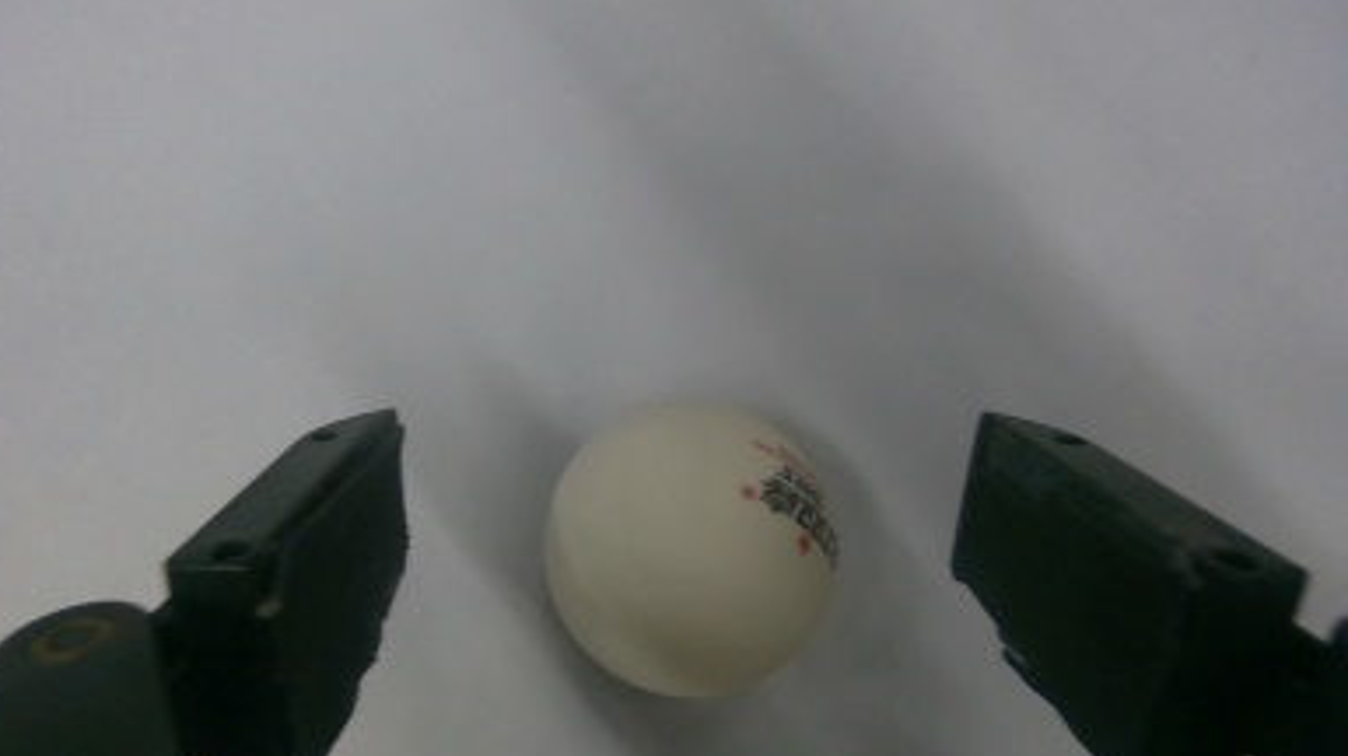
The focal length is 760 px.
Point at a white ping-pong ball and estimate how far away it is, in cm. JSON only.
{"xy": [691, 547], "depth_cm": 9.1}
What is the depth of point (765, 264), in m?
0.133
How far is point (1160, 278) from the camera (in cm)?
13.3
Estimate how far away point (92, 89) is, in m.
0.135
